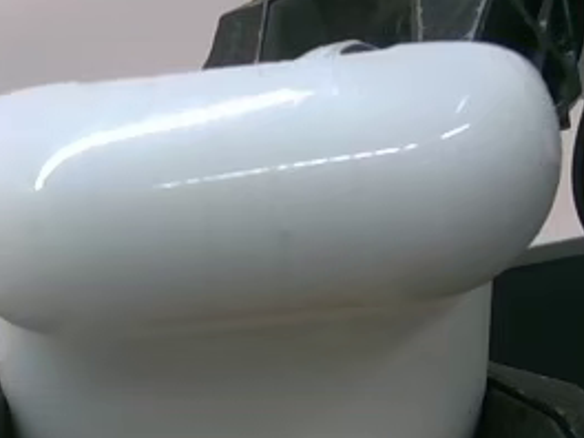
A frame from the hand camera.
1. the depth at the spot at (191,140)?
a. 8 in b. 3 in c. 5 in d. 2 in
b
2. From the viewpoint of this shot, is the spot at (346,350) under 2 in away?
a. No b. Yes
a
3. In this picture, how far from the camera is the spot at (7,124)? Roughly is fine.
3 in
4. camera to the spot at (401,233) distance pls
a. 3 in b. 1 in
a
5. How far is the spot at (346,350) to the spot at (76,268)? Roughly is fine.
1 in
